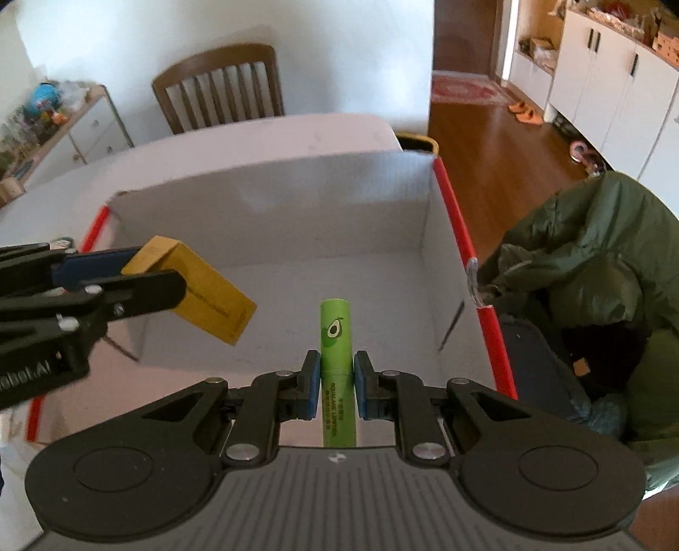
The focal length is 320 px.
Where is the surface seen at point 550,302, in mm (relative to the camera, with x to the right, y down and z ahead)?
(390, 35, 483)

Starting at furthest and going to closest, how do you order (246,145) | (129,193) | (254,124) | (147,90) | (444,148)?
(444,148) > (147,90) > (254,124) > (246,145) > (129,193)

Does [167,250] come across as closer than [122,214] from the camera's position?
Yes

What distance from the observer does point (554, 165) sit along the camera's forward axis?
4.931 ft

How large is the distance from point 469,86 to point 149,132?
2357mm

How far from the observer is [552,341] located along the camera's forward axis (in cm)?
45.1

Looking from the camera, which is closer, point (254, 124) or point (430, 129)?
point (254, 124)

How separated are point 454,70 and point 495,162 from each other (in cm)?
137.0

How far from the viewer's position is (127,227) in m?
0.243

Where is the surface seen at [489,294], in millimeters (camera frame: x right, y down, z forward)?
(304, 22, 577)

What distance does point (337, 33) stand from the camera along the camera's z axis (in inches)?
33.22

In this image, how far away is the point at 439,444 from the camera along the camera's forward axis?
0.058 m

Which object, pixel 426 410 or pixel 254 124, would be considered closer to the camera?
pixel 426 410

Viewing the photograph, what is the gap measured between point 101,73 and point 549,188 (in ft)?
7.289

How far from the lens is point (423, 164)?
208 mm

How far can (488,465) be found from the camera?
49mm

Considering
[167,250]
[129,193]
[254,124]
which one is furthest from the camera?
[254,124]

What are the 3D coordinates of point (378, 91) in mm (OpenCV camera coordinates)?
(161, -728, 1042)

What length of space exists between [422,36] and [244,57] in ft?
2.034

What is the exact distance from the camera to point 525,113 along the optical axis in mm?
1762

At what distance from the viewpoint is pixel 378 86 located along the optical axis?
1023 millimetres

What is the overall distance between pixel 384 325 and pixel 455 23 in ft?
9.263

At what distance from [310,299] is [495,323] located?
0.556ft
